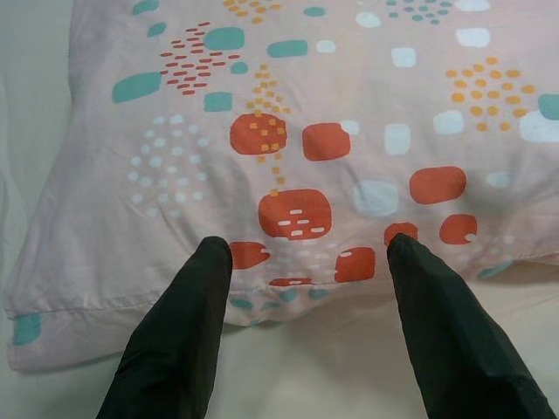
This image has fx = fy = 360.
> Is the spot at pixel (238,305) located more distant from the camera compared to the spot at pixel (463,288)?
yes
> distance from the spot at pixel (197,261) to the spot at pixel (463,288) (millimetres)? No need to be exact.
61 millimetres
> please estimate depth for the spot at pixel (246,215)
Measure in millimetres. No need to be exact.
228 millimetres
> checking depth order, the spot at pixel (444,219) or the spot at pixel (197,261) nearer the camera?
the spot at pixel (197,261)
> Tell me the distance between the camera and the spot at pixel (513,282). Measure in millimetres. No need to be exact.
323 millimetres
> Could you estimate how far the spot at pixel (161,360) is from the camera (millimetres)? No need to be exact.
62 millimetres
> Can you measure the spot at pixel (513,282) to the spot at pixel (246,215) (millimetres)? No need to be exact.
260 millimetres
